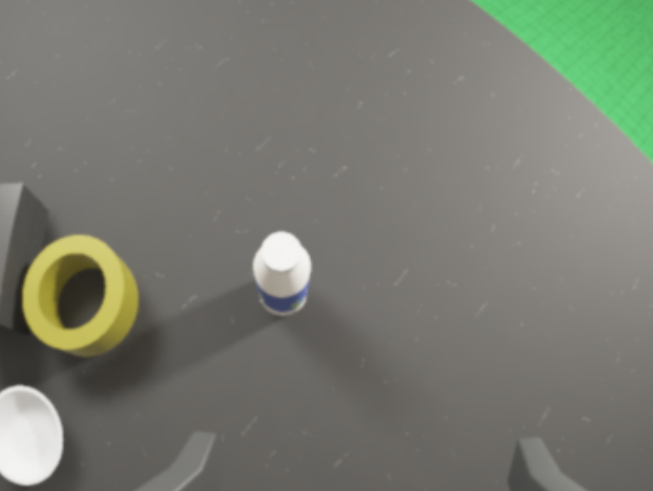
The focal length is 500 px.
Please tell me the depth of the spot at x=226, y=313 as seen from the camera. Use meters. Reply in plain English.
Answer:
The depth is 0.486 meters.
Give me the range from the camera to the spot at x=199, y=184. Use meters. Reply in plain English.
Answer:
Its depth is about 0.532 meters.
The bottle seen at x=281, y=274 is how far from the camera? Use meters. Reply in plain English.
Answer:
I'd estimate 0.392 meters.
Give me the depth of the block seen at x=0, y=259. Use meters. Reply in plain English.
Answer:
Looks like 0.416 meters.
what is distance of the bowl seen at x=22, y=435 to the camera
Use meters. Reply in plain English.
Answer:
0.420 meters from the camera.
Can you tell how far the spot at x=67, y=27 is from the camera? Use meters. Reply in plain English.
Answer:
Looks like 0.606 meters.
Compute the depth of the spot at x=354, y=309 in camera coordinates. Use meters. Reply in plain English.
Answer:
0.496 meters.
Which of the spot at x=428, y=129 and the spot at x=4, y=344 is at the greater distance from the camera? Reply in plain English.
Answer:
The spot at x=428, y=129 is the farther one.
